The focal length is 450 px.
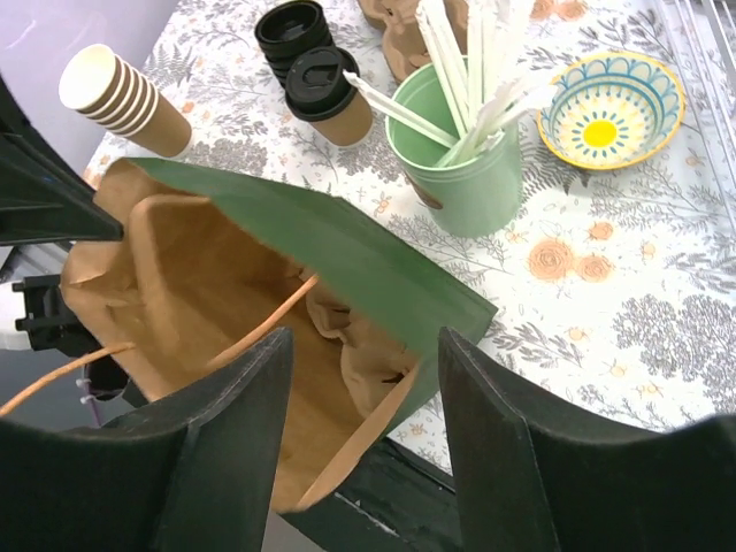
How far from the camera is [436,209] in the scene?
0.437 metres

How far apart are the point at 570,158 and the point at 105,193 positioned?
1.372 ft

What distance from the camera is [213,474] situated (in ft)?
0.245

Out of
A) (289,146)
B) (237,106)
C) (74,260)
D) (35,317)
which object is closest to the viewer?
(74,260)

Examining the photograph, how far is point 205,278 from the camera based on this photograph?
348 millimetres

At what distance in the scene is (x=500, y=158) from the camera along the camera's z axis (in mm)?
358

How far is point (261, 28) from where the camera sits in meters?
0.563

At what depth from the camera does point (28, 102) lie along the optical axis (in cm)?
67.5

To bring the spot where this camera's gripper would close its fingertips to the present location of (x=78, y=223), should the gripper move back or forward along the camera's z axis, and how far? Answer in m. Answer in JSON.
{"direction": "forward", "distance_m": 0.131}

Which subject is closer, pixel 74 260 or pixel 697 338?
pixel 74 260

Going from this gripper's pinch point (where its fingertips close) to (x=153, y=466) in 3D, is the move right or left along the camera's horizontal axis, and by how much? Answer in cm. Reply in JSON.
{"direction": "left", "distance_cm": 2.5}

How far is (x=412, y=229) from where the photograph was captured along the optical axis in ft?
1.694

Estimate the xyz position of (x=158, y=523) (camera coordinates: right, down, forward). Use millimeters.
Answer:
(-29, 33, 61)

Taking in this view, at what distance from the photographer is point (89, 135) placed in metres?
0.762

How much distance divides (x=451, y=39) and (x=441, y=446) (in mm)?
367

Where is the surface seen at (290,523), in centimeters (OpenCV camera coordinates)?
(-8.4, 26.1, 48.1)

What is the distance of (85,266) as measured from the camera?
11.66 inches

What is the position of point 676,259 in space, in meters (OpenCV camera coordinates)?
(0.287, -0.020, 0.416)

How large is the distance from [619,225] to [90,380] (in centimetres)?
68.4

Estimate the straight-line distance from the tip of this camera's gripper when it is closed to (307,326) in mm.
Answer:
289

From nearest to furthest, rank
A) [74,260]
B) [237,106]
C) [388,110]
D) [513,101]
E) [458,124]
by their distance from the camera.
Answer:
[74,260], [513,101], [388,110], [458,124], [237,106]

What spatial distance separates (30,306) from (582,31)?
26.93 inches

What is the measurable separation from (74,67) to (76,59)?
0.011m

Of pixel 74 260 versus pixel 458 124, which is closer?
pixel 74 260

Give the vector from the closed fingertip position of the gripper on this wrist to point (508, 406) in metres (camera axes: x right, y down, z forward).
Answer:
(0.027, 0.004, -0.066)

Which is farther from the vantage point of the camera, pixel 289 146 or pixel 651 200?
pixel 289 146

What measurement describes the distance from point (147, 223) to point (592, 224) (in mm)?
401
